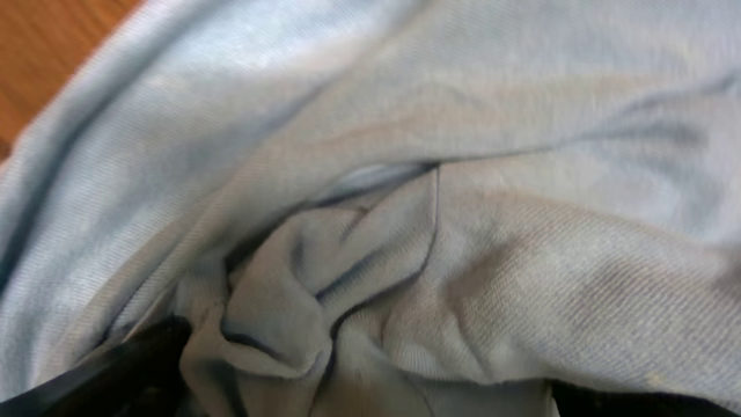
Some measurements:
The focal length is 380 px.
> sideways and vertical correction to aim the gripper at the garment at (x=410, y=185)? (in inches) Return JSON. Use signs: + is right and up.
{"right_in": 0.4, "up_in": 1.6}
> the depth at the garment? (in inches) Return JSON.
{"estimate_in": 3.3}
